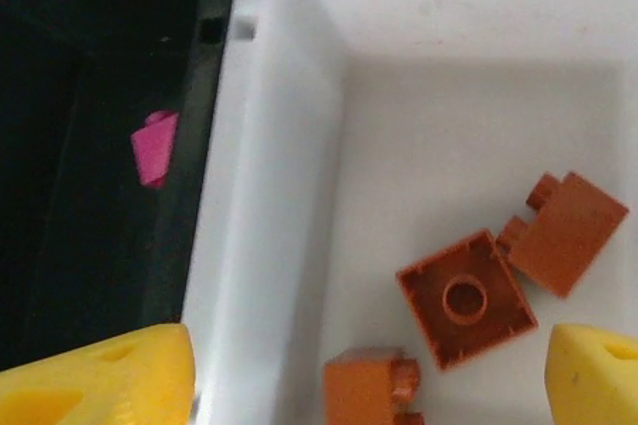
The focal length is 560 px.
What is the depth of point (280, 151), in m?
0.151
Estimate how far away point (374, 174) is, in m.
0.203
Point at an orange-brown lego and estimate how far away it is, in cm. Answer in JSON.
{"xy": [462, 292], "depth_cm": 17.0}
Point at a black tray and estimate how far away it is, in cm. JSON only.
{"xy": [58, 33], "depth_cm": 22.1}
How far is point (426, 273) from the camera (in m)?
0.172
